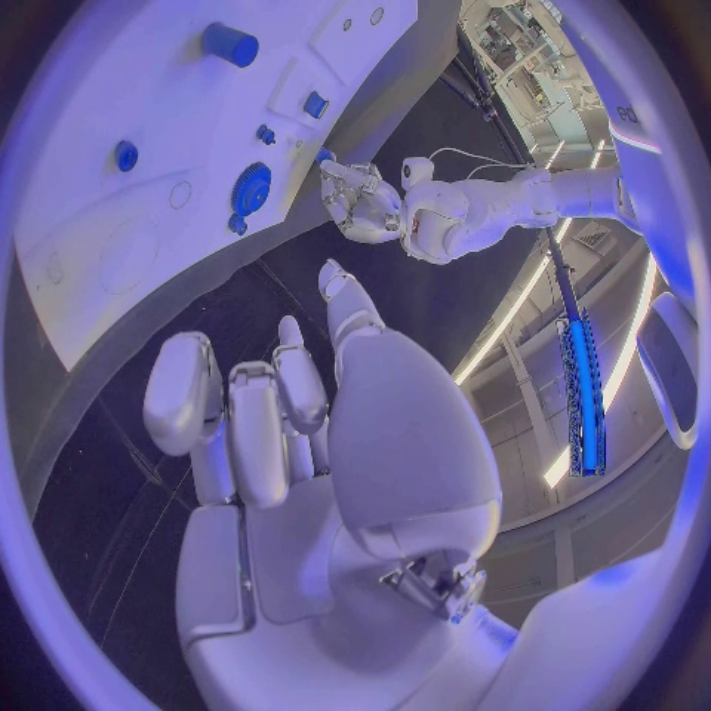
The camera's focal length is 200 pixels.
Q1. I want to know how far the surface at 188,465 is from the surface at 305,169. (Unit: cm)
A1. 77.3 centimetres

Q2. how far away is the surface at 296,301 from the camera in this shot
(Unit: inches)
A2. 37.4 inches

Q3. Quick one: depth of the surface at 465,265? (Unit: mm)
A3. 1053 millimetres

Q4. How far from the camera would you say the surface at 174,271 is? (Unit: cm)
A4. 17.2 centimetres

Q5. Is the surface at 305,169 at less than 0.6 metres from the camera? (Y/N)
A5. Y

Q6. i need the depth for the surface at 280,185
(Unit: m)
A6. 0.271 metres

